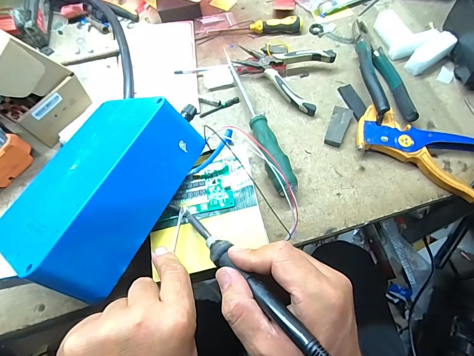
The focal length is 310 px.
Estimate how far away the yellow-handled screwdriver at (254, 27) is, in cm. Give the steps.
Edges: (207, 29), (303, 28)
Actual size parallel to the image plane ≈ 15.8 cm
Size in pixels = √((303 - 207)² + (29 - 28)²) = 96 px
Depth = focal length · actual size / size in pixels = 310 · 15.8 / 96 = 51.0 cm
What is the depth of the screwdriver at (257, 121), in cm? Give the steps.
Edges: (224, 49), (287, 196)
Actual size parallel to the image plane ≈ 22.2 cm
Size in pixels = √((287 - 224)² + (196 - 49)²) = 160 px
Depth = focal length · actual size / size in pixels = 310 · 22.2 / 160 = 43.0 cm
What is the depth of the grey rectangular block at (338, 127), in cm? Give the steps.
Edges: (345, 107), (332, 146)
Actual size parallel to the image plane ≈ 5.7 cm
Size in pixels = √((345 - 332)² + (146 - 107)²) = 41 px
Depth = focal length · actual size / size in pixels = 310 · 5.7 / 41 = 43.1 cm
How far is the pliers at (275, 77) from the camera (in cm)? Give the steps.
Edges: (230, 61), (334, 61)
Actual size parallel to the image plane ≈ 15.8 cm
Size in pixels = 334 - 230 = 104 px
Depth = focal length · actual size / size in pixels = 310 · 15.8 / 104 = 47.1 cm
